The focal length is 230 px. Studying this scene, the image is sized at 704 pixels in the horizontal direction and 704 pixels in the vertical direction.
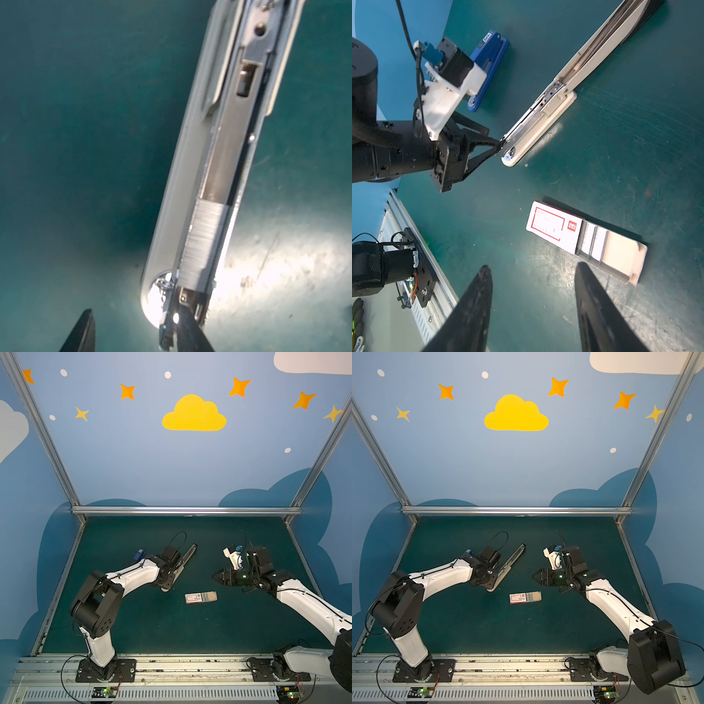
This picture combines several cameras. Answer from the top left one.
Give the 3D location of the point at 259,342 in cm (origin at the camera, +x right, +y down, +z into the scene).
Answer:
(4.4, 8.5, 13.4)

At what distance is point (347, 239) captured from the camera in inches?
5.07

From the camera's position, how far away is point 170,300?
3.95 inches

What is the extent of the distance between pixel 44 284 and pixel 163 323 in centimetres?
7.6

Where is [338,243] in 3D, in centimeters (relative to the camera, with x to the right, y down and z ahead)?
(7.7, 3.1, 12.9)

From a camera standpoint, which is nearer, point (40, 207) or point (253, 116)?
point (253, 116)

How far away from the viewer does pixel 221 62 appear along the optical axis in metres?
0.096

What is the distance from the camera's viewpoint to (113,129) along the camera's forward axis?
11.6 cm

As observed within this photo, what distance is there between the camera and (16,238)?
0.120 m

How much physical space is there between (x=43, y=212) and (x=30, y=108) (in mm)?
54

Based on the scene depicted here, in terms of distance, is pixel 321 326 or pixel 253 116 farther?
pixel 321 326

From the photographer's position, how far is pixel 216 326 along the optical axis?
0.132m

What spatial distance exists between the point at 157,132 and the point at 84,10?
67 mm

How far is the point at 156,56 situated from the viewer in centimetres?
11.3

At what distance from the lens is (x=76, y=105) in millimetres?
113

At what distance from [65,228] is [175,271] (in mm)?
66

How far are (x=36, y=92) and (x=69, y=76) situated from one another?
0.81 inches

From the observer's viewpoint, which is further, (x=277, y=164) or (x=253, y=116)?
(x=277, y=164)

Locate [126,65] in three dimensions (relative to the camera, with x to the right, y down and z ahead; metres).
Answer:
(-0.025, -0.052, 0.112)

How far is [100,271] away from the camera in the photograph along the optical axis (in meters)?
0.125

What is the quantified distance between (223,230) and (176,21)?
0.093 meters
